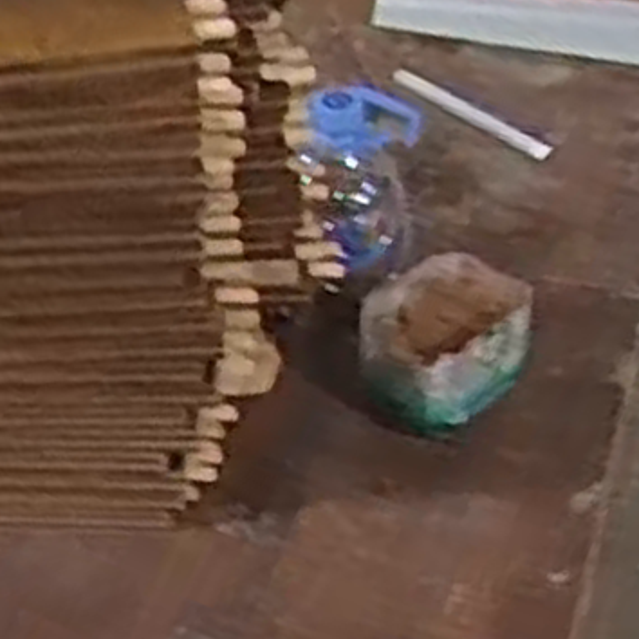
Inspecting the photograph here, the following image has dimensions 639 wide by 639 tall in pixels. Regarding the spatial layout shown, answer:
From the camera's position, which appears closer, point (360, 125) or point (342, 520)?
point (342, 520)

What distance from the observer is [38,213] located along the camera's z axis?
0.641 m

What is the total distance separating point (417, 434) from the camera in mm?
825

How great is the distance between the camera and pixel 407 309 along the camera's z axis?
2.764ft

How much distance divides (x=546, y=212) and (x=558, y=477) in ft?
0.865

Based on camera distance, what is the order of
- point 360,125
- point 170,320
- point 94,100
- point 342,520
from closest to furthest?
point 94,100, point 170,320, point 342,520, point 360,125

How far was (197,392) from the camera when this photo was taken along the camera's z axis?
0.723 meters

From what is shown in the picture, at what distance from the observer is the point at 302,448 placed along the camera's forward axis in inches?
32.04

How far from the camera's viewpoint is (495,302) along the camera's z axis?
2.741ft

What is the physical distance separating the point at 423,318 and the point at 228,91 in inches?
10.50

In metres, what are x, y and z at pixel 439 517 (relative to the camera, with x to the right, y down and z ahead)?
(0.068, 0.111, 0.777)

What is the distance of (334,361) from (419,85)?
336 mm

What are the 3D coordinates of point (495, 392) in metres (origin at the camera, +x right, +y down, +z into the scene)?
(0.103, 0.043, 0.817)

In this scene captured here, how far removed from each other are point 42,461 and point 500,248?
0.388 meters

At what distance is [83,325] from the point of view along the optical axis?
2.281ft

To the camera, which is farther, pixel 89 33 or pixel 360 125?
pixel 360 125

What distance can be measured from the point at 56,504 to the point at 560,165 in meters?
0.480

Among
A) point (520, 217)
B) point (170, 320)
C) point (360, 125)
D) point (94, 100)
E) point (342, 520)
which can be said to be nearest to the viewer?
point (94, 100)

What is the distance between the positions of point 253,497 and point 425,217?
29.3 cm

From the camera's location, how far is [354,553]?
769 millimetres

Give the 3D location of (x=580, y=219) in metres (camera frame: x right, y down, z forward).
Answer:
(0.182, -0.069, 0.986)

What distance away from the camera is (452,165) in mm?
1036

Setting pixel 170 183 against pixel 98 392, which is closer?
pixel 170 183
